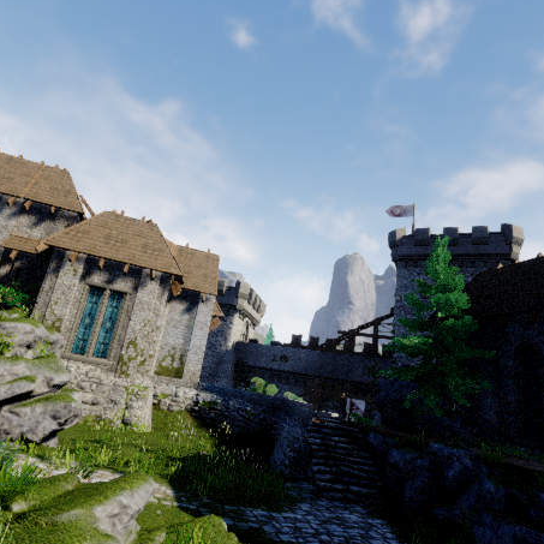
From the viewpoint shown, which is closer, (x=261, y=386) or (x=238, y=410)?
(x=238, y=410)

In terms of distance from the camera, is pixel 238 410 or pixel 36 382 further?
pixel 238 410

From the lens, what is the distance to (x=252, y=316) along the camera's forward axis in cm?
5027

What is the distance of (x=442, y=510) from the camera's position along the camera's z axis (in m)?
10.1

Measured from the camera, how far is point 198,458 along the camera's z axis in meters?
14.5

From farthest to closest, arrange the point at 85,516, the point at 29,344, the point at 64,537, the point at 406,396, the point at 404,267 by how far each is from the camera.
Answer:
1. the point at 404,267
2. the point at 406,396
3. the point at 29,344
4. the point at 85,516
5. the point at 64,537

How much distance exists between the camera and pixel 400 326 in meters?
37.8

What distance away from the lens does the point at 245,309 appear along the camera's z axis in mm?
46412

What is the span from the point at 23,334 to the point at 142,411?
6962mm

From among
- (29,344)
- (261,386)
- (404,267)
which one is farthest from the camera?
(404,267)

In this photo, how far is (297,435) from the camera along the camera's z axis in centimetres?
1482

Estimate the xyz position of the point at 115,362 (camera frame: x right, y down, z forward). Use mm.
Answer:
(-7806, 4509, 19083)

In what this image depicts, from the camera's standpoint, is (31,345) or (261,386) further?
(261,386)

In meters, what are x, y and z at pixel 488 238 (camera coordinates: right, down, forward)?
(20.02, -3.09, 36.07)

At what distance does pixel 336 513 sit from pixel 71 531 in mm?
7966

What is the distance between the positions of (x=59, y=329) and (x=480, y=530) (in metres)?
18.0

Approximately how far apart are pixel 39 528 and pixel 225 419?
14.8 metres

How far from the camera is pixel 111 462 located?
11.0 meters

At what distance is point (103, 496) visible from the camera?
5.98 metres

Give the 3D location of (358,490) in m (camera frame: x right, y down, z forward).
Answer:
(2.76, 7.02, 12.53)

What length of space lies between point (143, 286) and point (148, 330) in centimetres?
233

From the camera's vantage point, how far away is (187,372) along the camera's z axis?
22814mm

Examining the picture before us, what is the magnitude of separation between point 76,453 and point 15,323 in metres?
5.20
